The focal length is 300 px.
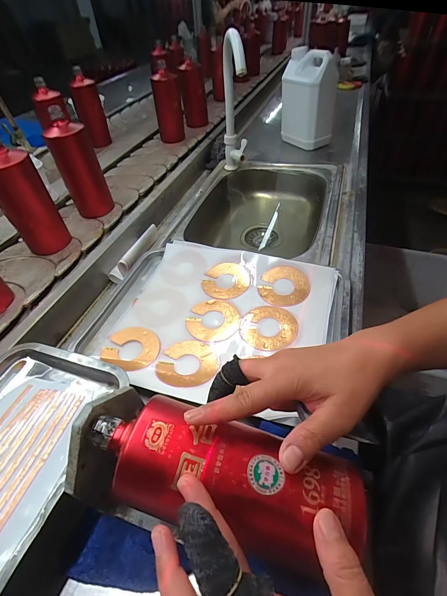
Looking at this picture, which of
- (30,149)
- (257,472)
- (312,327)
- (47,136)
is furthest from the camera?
(30,149)

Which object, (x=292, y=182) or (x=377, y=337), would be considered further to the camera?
(x=292, y=182)

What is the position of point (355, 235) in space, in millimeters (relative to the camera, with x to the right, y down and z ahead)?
(256, -120, 587)

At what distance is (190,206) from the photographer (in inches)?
29.65

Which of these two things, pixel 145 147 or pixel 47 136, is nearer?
pixel 47 136

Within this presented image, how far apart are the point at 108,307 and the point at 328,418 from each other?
40.2cm

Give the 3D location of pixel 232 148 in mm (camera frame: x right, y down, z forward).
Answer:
(25, -411, 833)

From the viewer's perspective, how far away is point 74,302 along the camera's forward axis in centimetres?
56.8

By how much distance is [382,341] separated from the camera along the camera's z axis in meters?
0.266

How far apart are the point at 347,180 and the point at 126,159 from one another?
25.07 inches

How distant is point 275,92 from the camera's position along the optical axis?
119.5 centimetres

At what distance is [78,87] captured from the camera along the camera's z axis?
0.956 m

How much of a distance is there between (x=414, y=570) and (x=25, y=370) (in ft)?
1.543

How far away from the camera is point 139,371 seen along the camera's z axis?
0.395 metres

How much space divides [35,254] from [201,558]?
0.627m

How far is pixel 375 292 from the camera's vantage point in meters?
1.264

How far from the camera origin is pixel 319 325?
1.471ft

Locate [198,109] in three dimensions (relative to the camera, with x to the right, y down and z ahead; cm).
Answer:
(-8.5, -64.7, 103.9)

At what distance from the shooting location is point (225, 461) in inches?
8.48

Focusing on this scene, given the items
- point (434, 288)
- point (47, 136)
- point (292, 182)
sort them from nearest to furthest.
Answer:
point (47, 136), point (292, 182), point (434, 288)

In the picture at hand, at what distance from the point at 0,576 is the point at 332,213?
0.704 meters

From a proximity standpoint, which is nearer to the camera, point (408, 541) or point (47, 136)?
point (408, 541)

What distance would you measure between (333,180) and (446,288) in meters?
0.799
